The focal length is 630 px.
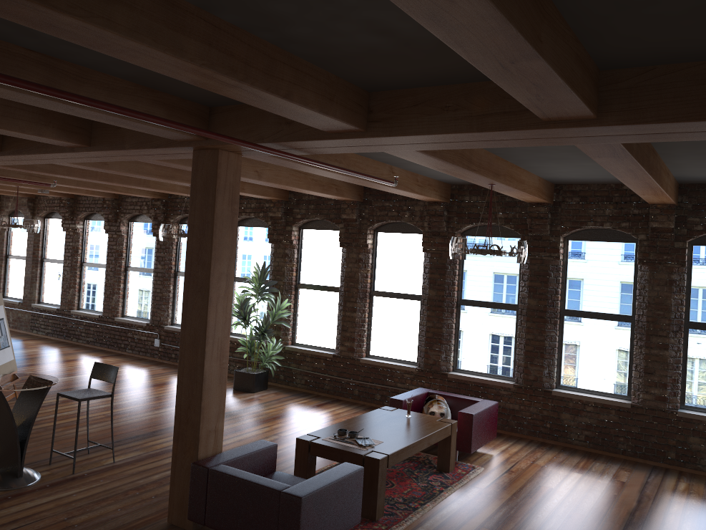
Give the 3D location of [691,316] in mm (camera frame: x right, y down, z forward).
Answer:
(4094, 625, 7717)

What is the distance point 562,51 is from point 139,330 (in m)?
11.3

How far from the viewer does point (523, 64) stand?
258 cm

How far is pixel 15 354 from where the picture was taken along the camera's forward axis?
1206cm

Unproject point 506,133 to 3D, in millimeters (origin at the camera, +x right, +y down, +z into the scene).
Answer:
(925, -790, 3786)

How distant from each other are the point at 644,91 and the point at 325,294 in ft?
24.9

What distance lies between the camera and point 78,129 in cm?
563

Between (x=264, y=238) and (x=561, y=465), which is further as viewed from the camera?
(x=264, y=238)

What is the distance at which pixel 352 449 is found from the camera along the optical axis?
5760 millimetres

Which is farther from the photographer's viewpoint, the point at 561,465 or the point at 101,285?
the point at 101,285

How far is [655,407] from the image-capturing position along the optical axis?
25.4ft

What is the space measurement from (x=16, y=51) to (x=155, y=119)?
867mm

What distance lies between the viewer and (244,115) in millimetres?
4782

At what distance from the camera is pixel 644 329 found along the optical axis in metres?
7.84

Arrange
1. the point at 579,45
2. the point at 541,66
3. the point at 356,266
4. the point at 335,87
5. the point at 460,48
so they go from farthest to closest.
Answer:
the point at 356,266, the point at 335,87, the point at 579,45, the point at 541,66, the point at 460,48

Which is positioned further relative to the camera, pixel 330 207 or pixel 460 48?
pixel 330 207

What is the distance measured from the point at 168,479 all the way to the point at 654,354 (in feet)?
18.8

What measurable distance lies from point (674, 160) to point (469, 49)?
4.49 meters

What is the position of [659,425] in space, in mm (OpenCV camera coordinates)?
(3677, 1925, 7712)

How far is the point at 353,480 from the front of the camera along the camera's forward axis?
16.6 feet

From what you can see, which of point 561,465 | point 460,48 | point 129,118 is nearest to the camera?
point 460,48

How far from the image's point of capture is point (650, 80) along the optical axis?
3.31 meters

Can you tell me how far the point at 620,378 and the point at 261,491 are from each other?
17.5ft
